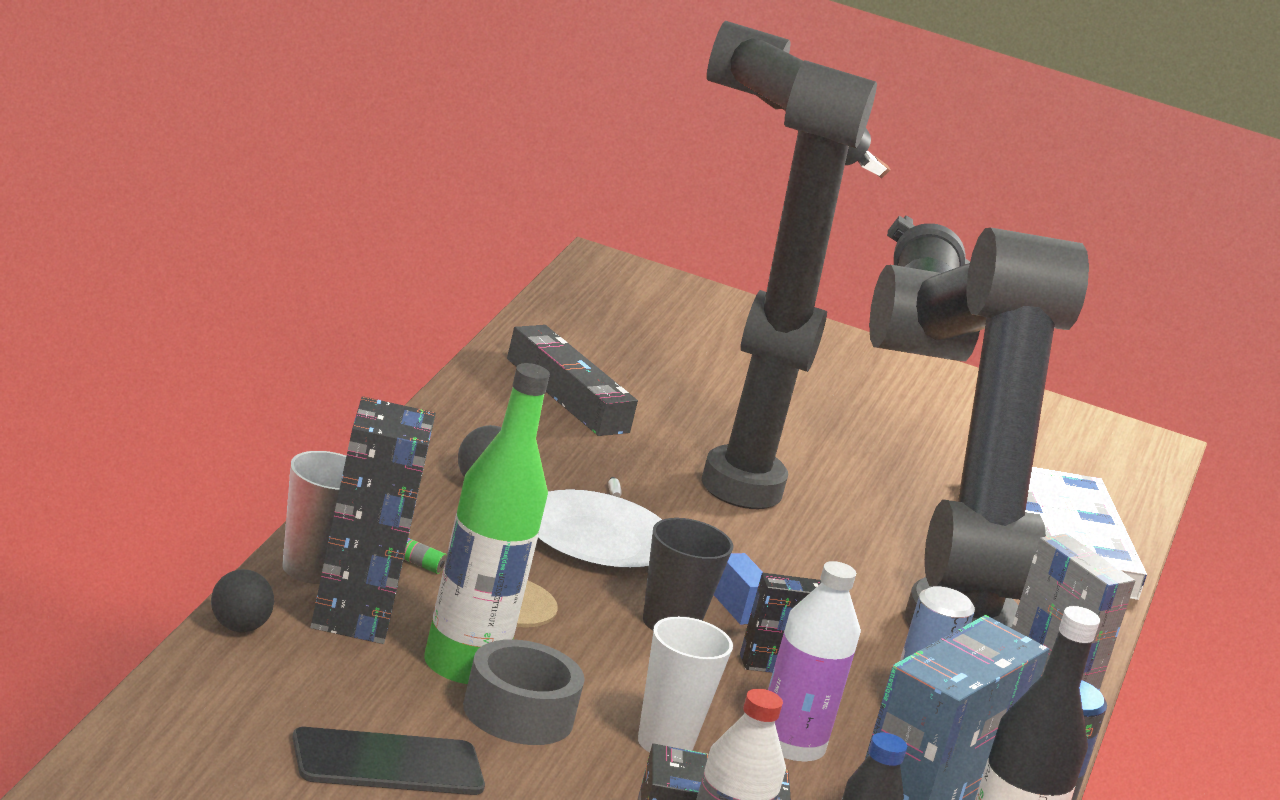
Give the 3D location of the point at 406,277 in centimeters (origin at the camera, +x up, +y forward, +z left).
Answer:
(21.2, 554.3, 40.4)

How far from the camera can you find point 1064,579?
3.037m

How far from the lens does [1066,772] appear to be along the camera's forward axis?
8.699ft

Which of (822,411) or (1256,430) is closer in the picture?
(822,411)

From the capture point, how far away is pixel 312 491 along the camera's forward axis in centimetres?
296.3

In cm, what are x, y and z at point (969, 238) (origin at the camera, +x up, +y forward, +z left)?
(32.0, 636.0, -65.4)

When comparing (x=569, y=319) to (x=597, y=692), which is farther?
(x=569, y=319)

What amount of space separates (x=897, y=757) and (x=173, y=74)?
3814 mm

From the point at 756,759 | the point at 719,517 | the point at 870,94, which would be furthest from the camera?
the point at 719,517

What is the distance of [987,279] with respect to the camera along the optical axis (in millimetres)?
3155

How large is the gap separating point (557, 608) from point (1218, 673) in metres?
2.052

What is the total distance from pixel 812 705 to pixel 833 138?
569mm

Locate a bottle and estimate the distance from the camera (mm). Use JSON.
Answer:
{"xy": [492, 536], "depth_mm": 2847}

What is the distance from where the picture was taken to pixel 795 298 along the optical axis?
326.2 centimetres

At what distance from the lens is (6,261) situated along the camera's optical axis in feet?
17.155

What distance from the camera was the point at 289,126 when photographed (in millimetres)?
6071

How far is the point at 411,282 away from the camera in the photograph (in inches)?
217.64

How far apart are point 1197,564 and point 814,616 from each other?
2458mm

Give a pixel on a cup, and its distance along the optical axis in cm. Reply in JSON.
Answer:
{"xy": [681, 681], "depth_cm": 282.8}
